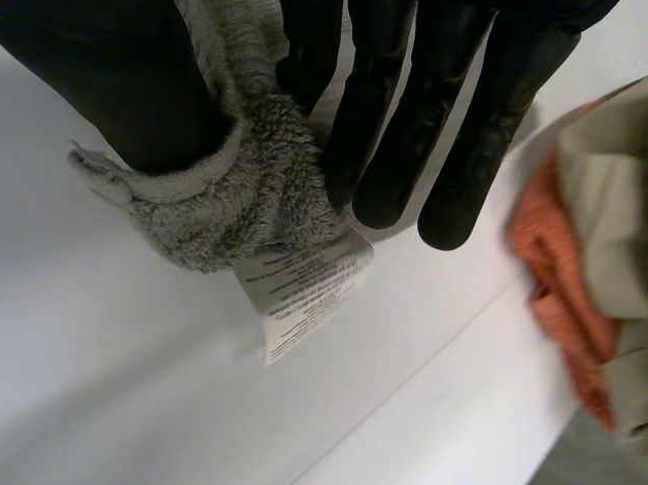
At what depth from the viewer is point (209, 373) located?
6.29 inches

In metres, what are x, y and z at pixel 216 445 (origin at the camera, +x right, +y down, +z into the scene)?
(-0.042, 0.080, 0.160)

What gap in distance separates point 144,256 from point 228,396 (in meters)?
0.065

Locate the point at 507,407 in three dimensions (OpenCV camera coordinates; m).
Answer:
(0.121, 0.108, 0.267)

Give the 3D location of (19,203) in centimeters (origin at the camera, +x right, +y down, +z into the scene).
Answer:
(-9.8, -1.3, 12.8)

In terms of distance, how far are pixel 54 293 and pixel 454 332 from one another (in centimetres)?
20.2

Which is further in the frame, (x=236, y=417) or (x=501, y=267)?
(x=501, y=267)

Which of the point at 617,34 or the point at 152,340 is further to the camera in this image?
the point at 617,34

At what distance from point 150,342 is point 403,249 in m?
0.133

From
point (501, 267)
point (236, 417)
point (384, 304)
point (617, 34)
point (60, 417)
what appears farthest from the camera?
point (617, 34)

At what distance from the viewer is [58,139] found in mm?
135

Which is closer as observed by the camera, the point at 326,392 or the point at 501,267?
the point at 326,392

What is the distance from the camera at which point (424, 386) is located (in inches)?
8.84

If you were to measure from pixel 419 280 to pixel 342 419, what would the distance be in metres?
0.084

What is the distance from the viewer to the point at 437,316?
0.232 meters

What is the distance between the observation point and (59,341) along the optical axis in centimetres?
13.3

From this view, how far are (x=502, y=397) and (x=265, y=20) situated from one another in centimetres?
26.0

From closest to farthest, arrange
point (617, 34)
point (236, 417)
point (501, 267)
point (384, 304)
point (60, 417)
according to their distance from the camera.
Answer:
point (60, 417) < point (236, 417) < point (384, 304) < point (501, 267) < point (617, 34)

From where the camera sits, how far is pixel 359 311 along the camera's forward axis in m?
0.201

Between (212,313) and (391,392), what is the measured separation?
106mm

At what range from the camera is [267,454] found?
0.172m

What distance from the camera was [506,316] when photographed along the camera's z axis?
27.0cm

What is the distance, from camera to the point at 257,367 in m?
0.171
